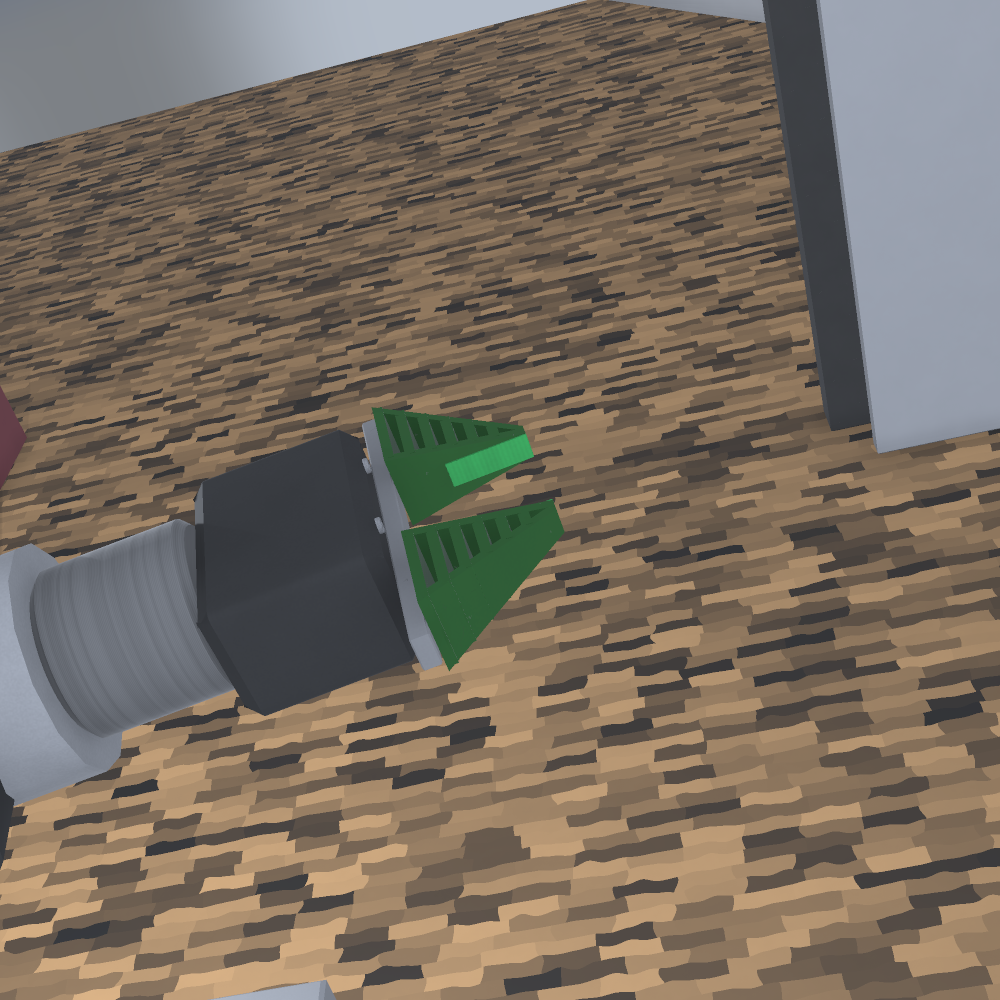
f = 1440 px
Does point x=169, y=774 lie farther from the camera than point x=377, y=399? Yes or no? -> No.
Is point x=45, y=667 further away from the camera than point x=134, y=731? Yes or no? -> No.
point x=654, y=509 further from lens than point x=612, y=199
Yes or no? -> No.
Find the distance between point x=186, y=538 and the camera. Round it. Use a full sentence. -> The depth of point x=186, y=538 is 0.4 m.
